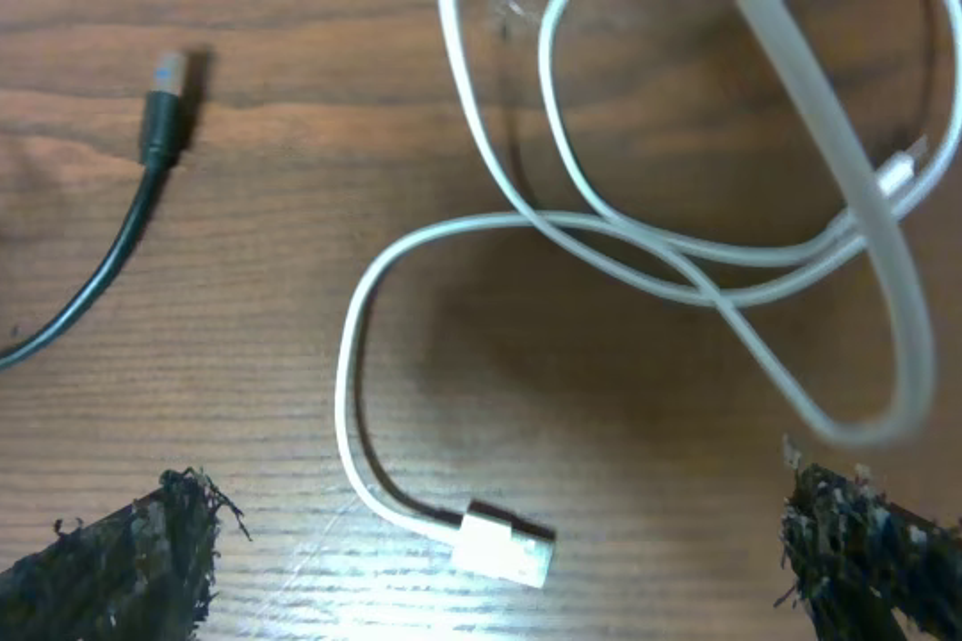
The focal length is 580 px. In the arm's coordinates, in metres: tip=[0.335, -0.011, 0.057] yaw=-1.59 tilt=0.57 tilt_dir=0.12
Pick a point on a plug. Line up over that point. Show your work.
Plug: at (505, 545)
Going straight down, the gripper lands at: (507, 475)
Gap right in the picture ≈ -0.001 m
Gap up in the picture ≈ -0.019 m
Picture right, in the arm's axes = (cos(yaw), sin(yaw)) = (cos(-1.59), sin(-1.59)) = (-0.019, -1.000)
Picture up, in the arm's axes = (-sin(yaw), cos(yaw)) = (1.000, -0.019)
Move = gap right * picture right + gap up * picture up = -0.001 * (-0.019, -1.000) + (-0.019) * (1.000, -0.019) = (-0.019, 0.001) m
New position = tip + move = (0.335, -0.011) + (-0.019, 0.001) = (0.316, -0.010) m
Length of the move = sqrt((-0.019)^2 + 0.001^2) = 0.019 m
Already lined up (within 0.02 m)? 0.019 < 0.02, so yes
